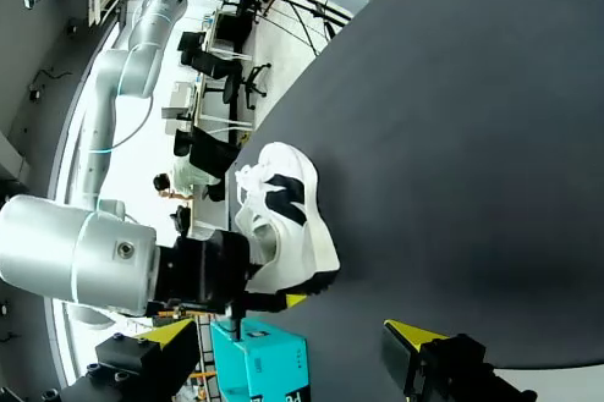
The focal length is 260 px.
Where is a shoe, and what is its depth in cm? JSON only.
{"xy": [284, 227], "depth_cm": 34.3}
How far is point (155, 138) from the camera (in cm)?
322.6
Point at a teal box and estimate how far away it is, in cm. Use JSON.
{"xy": [262, 368], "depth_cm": 52.2}
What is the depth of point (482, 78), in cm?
22.2
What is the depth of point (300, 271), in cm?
32.9
